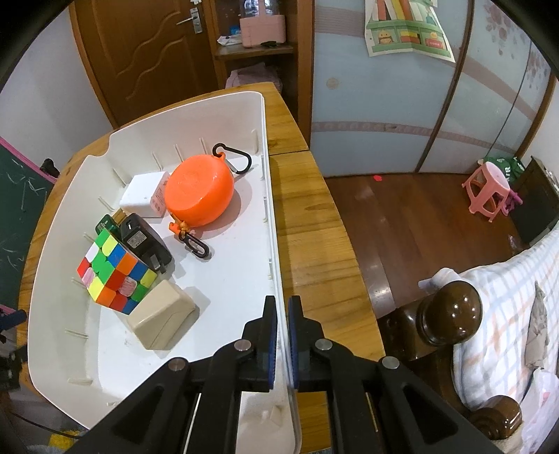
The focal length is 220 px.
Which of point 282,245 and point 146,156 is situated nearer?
point 282,245

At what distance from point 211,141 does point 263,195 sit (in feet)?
0.35

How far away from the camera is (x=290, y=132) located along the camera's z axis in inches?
11.41

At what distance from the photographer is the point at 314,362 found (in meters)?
0.07

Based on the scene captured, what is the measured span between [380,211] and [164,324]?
108.6cm

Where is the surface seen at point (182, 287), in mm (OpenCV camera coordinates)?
(-93, 39, 183)

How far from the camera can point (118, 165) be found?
0.23 metres

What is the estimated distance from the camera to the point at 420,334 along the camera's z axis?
12.29 inches

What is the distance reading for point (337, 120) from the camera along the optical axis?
0.80 m

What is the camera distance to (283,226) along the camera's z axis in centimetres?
21.3

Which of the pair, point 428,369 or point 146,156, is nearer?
point 146,156

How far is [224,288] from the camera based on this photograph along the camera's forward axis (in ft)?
0.59

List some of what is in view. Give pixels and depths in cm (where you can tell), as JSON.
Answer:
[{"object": "dark wooden bedpost", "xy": [450, 314], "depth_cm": 25.3}, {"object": "wooden table", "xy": [307, 245], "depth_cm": 20.1}, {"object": "white adapter", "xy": [143, 196], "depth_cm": 20.1}, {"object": "orange round case", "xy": [200, 190], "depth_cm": 18.2}, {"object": "pink stool", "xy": [489, 189]}, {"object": "white bin", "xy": [267, 167]}]

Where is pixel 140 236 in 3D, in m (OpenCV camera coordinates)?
(-0.120, -0.008, 0.154)

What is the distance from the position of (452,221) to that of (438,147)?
1.497ft

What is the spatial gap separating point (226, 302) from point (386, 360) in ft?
0.46

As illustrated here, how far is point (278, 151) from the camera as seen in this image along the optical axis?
0.882 ft

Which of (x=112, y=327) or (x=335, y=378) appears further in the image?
(x=112, y=327)
